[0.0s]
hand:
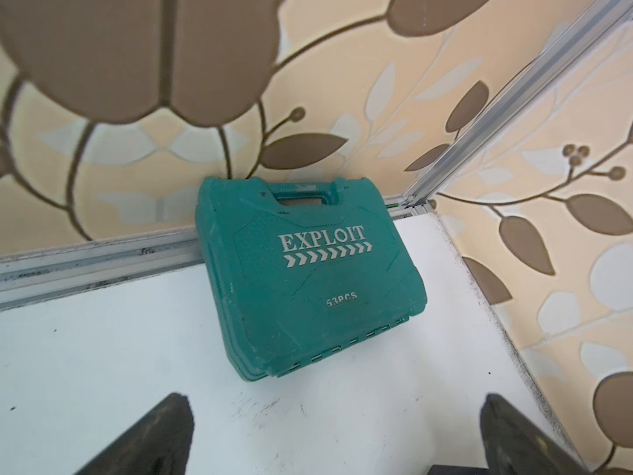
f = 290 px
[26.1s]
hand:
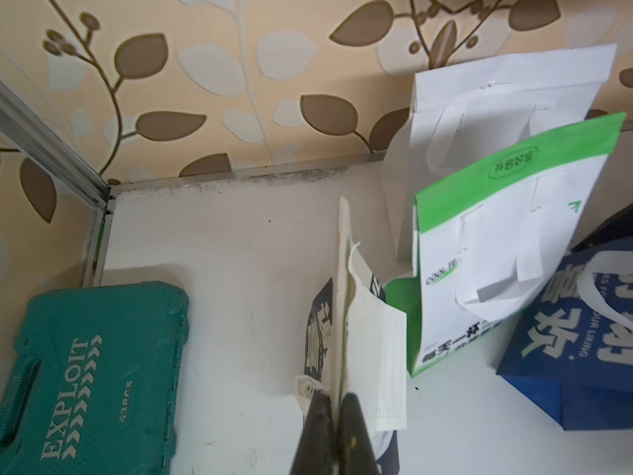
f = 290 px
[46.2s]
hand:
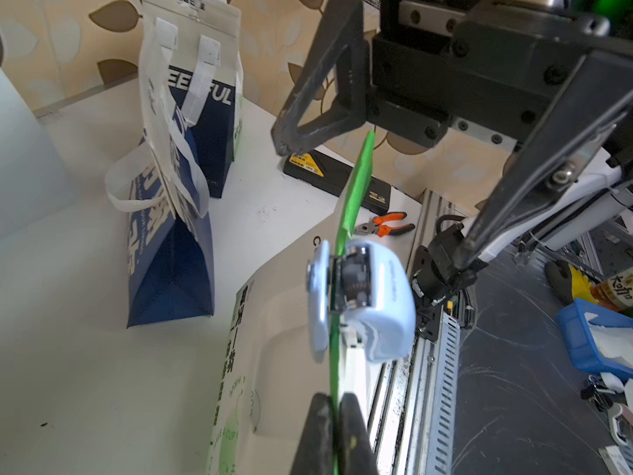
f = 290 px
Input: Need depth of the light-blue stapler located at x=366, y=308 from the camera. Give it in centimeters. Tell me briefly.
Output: I'd say 10.7 cm.
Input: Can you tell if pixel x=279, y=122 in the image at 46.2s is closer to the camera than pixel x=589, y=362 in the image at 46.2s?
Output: Yes
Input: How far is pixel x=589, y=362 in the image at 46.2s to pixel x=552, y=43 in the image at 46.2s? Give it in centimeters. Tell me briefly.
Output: 68.3 cm
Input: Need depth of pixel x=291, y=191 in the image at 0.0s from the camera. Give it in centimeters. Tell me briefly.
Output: The camera is 36.7 cm from pixel x=291, y=191 in the image at 0.0s.
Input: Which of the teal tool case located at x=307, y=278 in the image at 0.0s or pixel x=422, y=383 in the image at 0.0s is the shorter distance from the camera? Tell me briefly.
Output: Looks like the teal tool case located at x=307, y=278 in the image at 0.0s.
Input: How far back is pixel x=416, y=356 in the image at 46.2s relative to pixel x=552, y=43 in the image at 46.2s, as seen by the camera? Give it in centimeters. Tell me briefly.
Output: Pixel x=416, y=356 in the image at 46.2s is farther by 36.1 cm.
